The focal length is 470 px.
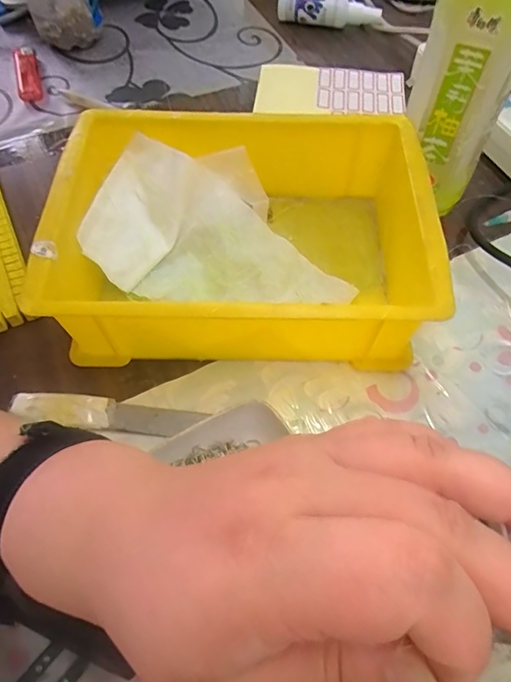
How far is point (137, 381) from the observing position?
315 mm

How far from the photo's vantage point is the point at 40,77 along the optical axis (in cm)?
47.3

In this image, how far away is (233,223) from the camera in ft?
1.133

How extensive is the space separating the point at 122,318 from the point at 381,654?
0.201 metres

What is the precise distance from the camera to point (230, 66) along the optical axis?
50.7cm

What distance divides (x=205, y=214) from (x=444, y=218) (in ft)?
0.654

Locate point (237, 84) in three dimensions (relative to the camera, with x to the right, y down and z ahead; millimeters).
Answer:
(-18, -263, 484)

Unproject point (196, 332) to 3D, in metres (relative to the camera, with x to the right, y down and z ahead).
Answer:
(-0.035, -0.005, 0.280)

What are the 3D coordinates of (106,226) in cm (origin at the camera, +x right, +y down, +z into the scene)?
(-10.4, -8.0, 33.2)

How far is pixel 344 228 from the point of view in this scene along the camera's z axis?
37.2 centimetres

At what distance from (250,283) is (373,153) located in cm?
13.9

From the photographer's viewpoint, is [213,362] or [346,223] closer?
[213,362]

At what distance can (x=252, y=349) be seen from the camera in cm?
31.6

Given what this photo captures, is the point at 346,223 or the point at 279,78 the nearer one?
the point at 346,223

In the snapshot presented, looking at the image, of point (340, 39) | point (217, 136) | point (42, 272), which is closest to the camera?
point (42, 272)

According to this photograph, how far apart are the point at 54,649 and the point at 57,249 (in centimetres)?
21.7

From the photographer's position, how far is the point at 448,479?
122 mm

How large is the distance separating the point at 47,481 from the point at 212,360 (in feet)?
0.527

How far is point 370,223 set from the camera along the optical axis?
37.2 centimetres

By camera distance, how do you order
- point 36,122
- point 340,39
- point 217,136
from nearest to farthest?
point 217,136
point 36,122
point 340,39

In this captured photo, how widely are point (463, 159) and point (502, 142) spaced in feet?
0.226

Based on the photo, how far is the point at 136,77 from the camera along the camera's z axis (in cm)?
48.7
